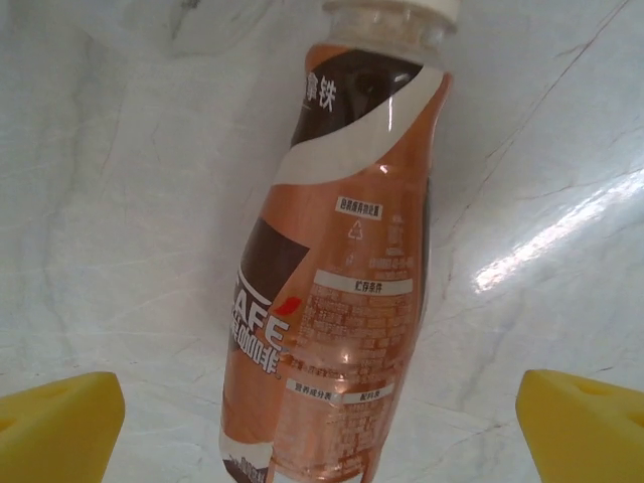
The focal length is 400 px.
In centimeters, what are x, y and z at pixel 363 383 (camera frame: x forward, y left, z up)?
(10.2, -1.2, -3.6)

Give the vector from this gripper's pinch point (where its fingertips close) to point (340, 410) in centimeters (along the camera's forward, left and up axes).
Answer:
(1.0, -0.6, -0.9)

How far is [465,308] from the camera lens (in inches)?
5.82

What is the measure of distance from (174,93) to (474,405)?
0.560ft

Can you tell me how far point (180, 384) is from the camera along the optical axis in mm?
202

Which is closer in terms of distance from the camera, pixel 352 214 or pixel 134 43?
pixel 352 214

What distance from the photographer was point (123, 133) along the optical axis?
0.480 ft

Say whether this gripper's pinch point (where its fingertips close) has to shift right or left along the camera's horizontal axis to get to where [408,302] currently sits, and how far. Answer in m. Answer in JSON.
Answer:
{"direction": "right", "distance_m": 0.022}

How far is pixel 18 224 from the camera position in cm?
17.8

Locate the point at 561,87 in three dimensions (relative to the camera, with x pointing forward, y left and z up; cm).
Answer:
(11.0, -6.9, 4.4)

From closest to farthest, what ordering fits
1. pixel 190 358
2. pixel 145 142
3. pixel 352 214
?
pixel 352 214 < pixel 145 142 < pixel 190 358

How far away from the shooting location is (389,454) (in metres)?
0.192

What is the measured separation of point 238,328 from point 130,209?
0.081 m

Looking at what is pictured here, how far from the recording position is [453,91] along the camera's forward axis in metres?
0.117

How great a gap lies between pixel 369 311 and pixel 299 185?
0.035 m

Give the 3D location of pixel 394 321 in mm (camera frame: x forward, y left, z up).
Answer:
(99, -20, -20)

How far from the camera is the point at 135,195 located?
0.157m

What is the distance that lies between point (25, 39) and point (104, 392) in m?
0.130

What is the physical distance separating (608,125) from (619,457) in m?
0.091

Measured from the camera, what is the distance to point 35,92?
5.77 inches

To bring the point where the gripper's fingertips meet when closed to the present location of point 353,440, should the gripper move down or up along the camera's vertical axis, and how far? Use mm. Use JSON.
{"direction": "down", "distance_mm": 19}

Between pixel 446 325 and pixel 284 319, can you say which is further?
pixel 446 325

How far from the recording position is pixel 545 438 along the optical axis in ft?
0.275

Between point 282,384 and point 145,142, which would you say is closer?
point 282,384

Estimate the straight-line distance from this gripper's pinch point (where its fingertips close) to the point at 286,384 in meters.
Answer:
0.014

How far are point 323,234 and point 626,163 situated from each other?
0.095 meters

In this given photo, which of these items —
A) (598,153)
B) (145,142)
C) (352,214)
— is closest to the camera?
(352,214)
